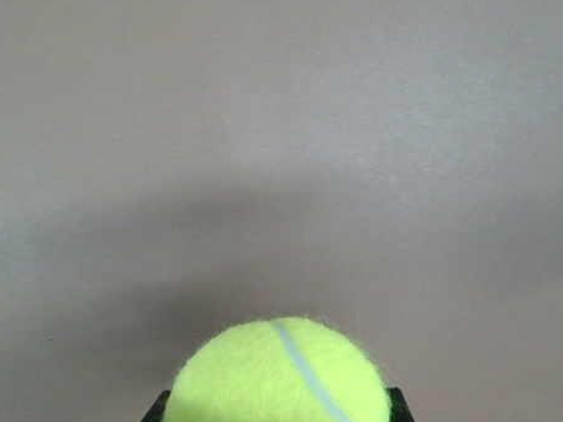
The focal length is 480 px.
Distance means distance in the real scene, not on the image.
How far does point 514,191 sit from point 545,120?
2.11 inches

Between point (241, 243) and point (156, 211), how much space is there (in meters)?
0.06

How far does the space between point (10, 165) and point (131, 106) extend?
0.10 meters

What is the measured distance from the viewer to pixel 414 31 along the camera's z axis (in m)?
0.32

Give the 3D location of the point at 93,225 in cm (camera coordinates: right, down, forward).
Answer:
(-13.2, 1.0, 34.4)

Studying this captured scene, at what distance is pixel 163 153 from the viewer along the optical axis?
13.30 inches

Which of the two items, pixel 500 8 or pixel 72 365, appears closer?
pixel 500 8

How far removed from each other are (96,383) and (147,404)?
40 mm

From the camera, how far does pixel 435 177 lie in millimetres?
330

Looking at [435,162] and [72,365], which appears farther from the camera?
[72,365]

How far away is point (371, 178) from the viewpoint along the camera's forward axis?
13.10 inches

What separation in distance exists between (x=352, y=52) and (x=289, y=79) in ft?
0.15

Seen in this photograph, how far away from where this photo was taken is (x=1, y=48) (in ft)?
1.11

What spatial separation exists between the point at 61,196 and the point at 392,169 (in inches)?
9.13

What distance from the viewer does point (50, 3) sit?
1.093 ft

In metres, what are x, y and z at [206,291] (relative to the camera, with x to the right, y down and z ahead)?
(-0.053, 0.058, 0.345)

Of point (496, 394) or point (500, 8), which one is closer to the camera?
point (500, 8)

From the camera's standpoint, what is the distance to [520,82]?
12.68 inches

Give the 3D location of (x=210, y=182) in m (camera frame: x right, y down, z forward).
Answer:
(-0.049, -0.020, 0.338)

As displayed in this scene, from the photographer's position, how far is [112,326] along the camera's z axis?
35.0 cm

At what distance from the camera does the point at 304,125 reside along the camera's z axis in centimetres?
33.2
